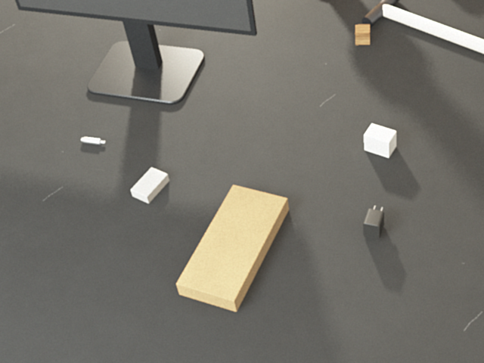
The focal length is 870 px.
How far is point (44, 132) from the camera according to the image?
176.8cm

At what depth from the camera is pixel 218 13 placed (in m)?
1.659

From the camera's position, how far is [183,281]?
143.2 cm

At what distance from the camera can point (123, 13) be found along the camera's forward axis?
173.9cm

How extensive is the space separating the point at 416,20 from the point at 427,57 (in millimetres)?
97

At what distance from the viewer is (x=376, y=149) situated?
5.265 feet

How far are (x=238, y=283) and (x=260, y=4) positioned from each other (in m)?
0.789

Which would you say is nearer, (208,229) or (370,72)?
(208,229)

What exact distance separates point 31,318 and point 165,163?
39.3 cm

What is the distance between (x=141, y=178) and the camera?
1.620 metres

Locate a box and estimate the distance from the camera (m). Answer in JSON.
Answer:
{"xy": [233, 248], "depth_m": 1.466}

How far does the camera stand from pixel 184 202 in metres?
1.593

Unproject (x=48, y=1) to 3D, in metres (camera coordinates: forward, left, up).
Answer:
(1.782, 0.395, 0.367)

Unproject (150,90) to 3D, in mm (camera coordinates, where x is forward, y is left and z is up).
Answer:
(1800, 188, 188)

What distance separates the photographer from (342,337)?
1.360 m

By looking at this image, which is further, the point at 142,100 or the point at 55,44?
the point at 55,44

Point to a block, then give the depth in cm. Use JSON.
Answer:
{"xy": [150, 185], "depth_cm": 160.4}

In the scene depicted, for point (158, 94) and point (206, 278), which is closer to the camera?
point (206, 278)

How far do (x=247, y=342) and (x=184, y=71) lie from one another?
674mm
